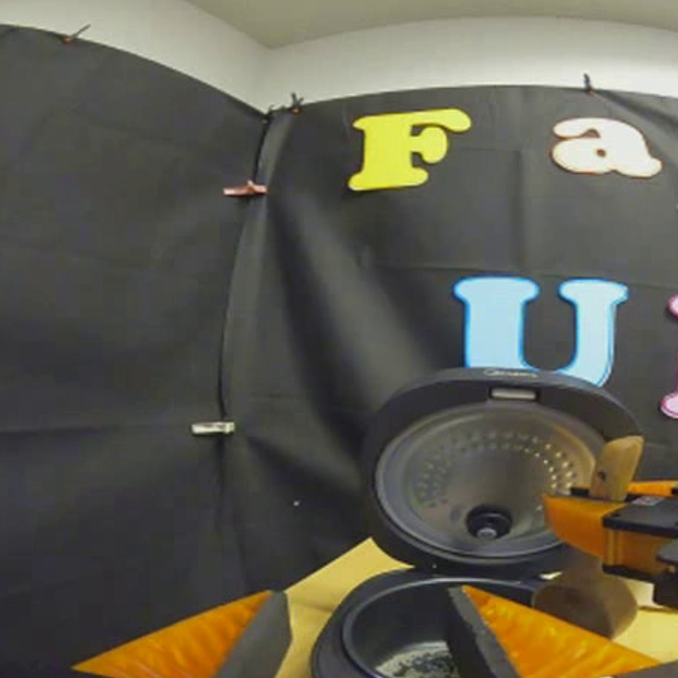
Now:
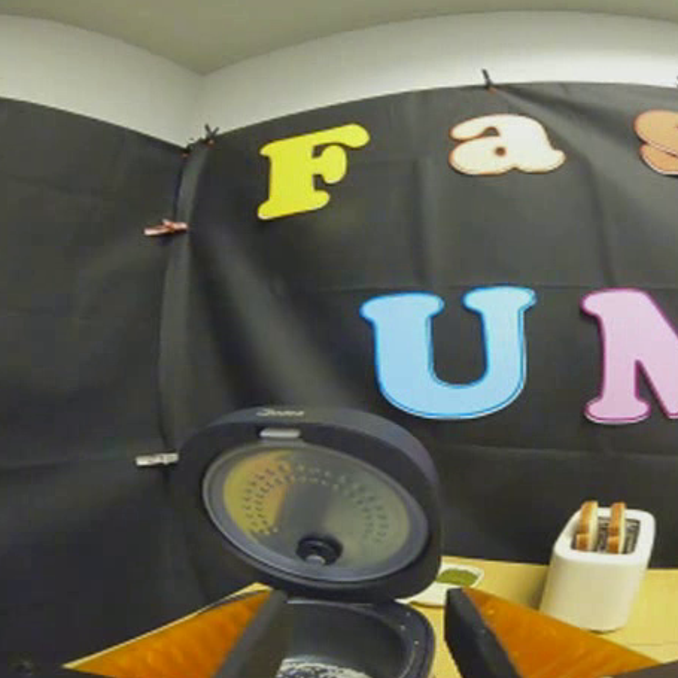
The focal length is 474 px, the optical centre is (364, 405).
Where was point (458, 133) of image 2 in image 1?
[560, 130]
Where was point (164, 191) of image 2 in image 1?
[245, 153]
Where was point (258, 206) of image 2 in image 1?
[349, 177]
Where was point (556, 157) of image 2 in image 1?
[654, 165]
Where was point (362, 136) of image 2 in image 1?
[464, 121]
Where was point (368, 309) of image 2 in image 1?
[462, 288]
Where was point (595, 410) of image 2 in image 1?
[671, 405]
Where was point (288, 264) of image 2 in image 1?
[376, 237]
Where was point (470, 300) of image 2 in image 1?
[565, 289]
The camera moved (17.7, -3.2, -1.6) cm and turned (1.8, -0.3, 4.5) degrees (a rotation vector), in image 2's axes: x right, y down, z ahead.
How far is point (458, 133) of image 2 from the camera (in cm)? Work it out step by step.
In image 1: (560, 130)
Lens distortion: too large to triangulate
Depth: about 84.3 cm
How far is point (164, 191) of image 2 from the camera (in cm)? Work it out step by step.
In image 1: (245, 153)
Lens distortion: too large to triangulate
Depth: about 114.2 cm
